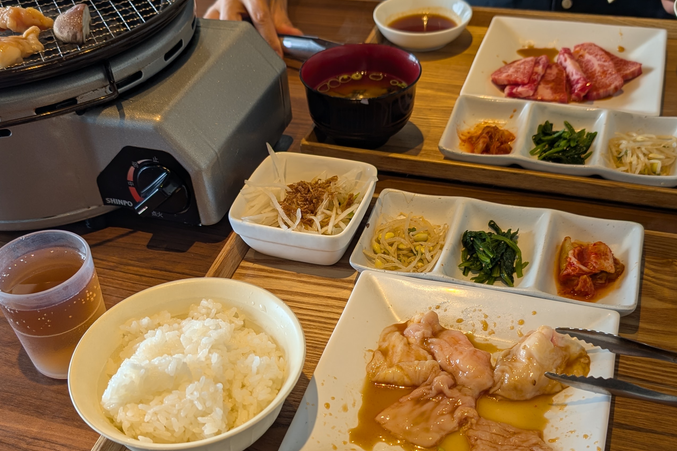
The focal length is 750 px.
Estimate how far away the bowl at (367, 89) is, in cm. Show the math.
Edge pixels: (299, 76), (420, 76)
Real size ≈ 11.7 cm
Apparent size = 420 - 299 = 121 px
Depth = focal length * real size / apparent size = 750 * 11.7 / 121 = 72.5 cm
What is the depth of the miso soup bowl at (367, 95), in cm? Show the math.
Edge pixels: (299, 75), (420, 75)
Real size ≈ 11.7 cm
Apparent size = 420 - 299 = 121 px
Depth = focal length * real size / apparent size = 750 * 11.7 / 121 = 72.5 cm
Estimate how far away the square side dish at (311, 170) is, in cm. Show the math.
Edge pixels: (237, 196), (362, 219)
Real size ≈ 10.8 cm
Apparent size = sqrt((362 - 237)^2 + (219 - 196)^2) = 127 px
Depth = focal length * real size / apparent size = 750 * 10.8 / 127 = 63.8 cm
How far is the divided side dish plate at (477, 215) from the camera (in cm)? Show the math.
Edge pixels: (364, 228), (640, 273)
Real size ≈ 22.1 cm
Apparent size = sqrt((640 - 364)^2 + (273 - 228)^2) = 280 px
Depth = focal length * real size / apparent size = 750 * 22.1 / 280 = 59.2 cm
